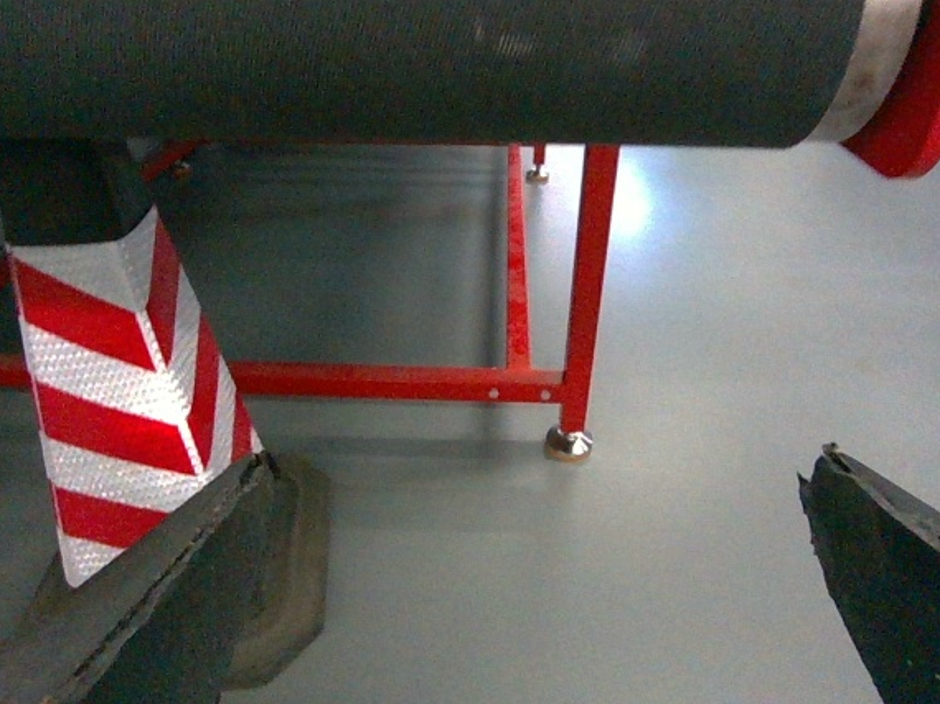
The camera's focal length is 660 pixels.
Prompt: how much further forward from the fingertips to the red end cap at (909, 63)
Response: 16.9 centimetres or so.

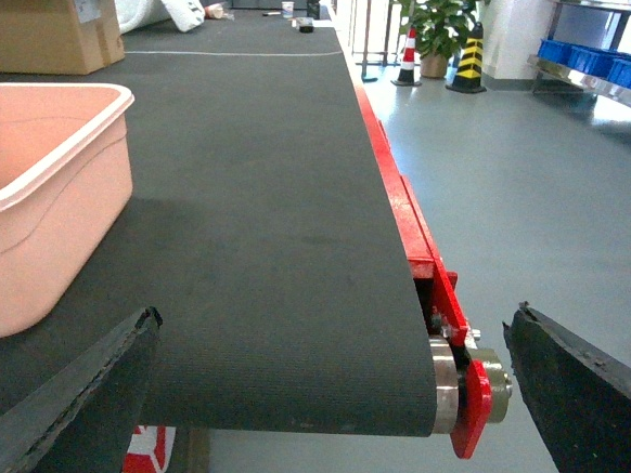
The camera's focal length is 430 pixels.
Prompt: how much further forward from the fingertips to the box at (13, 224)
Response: 20.6 centimetres or so.

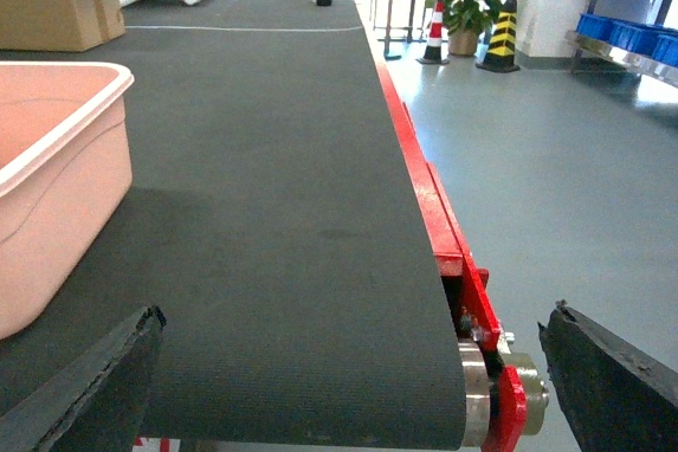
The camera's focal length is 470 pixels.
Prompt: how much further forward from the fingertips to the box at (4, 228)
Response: 20.3 centimetres or so.

